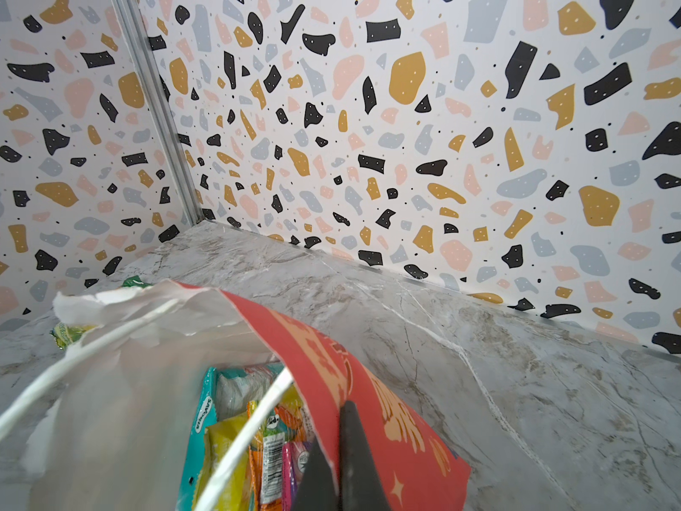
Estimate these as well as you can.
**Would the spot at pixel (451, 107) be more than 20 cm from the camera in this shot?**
yes

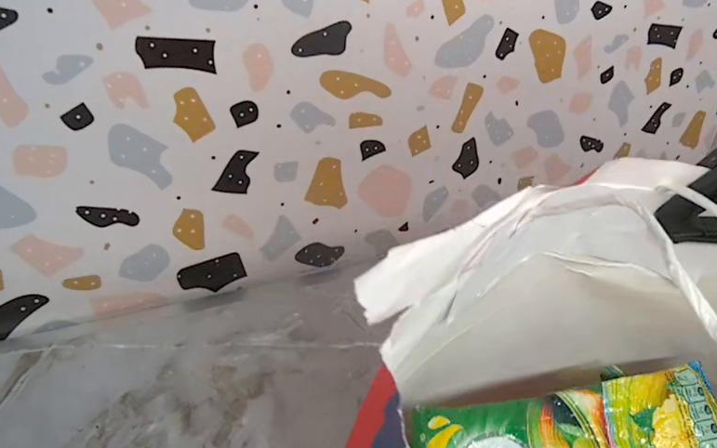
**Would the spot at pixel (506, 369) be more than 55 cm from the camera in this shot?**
no

